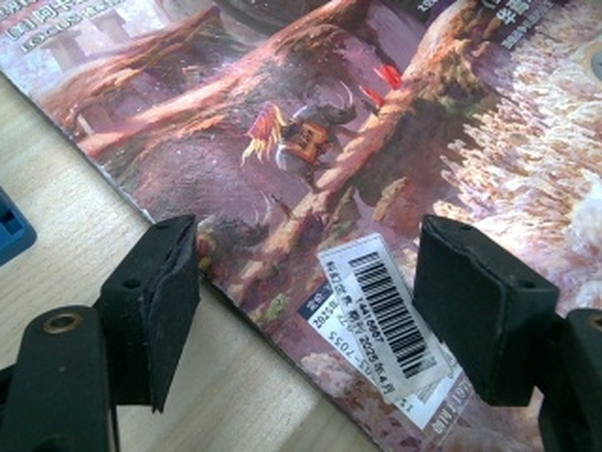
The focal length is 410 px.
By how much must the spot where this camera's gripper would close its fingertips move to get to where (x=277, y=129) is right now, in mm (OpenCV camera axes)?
(-9, -37, 9)

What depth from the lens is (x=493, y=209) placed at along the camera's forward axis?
0.120 meters

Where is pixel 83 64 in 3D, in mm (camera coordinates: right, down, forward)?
(-72, -53, 130)

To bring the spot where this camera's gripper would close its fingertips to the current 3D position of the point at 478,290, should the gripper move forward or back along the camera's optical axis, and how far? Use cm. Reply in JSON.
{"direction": "back", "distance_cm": 3.5}

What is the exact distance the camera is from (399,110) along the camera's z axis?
136mm

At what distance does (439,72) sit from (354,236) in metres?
0.079

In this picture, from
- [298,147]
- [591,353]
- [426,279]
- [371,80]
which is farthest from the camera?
[371,80]

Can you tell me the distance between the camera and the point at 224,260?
0.103 m

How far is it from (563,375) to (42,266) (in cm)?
14.2

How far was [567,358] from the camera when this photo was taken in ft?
0.210

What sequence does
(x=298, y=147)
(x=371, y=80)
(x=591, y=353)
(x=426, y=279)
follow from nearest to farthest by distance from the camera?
(x=591, y=353) < (x=426, y=279) < (x=298, y=147) < (x=371, y=80)

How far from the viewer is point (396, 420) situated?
0.359ft

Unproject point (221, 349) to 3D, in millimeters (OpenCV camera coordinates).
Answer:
(-25, 39, 127)

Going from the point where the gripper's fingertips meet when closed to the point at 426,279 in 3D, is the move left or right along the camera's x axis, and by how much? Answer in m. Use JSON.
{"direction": "right", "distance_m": 0.027}

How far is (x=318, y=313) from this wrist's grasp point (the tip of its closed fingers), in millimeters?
18

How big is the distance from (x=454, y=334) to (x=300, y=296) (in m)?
0.044

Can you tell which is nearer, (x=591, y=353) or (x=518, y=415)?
(x=591, y=353)

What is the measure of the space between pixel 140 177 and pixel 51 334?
0.060 m

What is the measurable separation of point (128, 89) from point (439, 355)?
0.119 m

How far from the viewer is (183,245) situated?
0.273ft

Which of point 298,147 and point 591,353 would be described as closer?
point 591,353

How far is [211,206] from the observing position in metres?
0.108

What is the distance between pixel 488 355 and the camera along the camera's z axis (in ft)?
0.249

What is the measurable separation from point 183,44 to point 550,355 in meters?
0.137

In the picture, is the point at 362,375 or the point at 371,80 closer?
the point at 362,375

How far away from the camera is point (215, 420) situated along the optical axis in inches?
4.64

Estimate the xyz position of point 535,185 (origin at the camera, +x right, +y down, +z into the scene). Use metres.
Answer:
(0.072, -0.012, 0.130)
